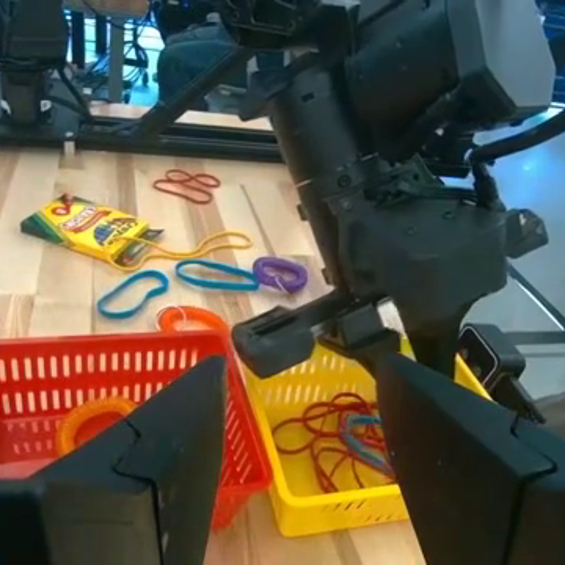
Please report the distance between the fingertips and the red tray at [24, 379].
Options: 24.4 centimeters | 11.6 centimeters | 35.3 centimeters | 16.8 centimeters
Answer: 24.4 centimeters
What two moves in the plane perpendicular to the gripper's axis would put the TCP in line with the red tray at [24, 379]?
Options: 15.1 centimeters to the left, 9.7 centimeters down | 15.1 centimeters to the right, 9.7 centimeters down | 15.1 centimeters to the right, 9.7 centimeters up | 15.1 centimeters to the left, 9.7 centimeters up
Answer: 15.1 centimeters to the left, 9.7 centimeters down
